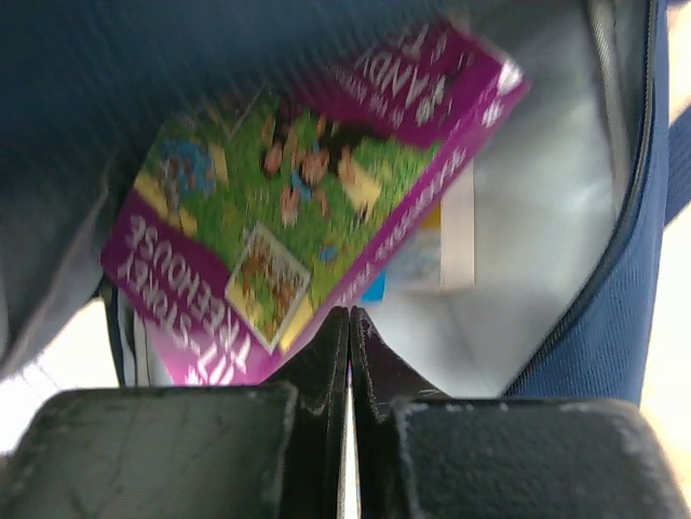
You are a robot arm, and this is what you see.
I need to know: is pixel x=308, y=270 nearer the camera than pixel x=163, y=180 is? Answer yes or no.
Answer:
Yes.
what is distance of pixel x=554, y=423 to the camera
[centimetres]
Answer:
3.2
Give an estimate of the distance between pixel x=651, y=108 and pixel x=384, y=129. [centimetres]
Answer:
10.8
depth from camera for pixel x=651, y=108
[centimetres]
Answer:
16.7
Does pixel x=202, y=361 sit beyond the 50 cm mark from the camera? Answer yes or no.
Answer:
No.
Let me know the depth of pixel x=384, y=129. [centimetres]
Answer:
16.0
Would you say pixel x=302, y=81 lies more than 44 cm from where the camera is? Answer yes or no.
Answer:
No.
